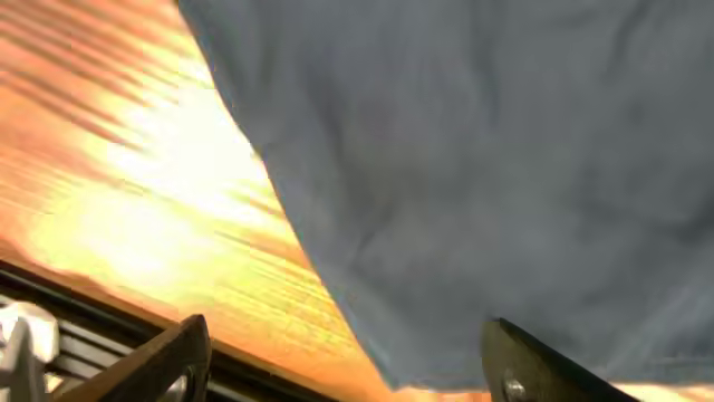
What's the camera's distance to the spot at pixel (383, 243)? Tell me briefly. Around 16.2cm.
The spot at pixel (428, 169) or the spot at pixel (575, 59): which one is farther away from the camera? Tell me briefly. Probably the spot at pixel (428, 169).
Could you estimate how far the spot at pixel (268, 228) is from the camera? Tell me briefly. Around 16.8cm.
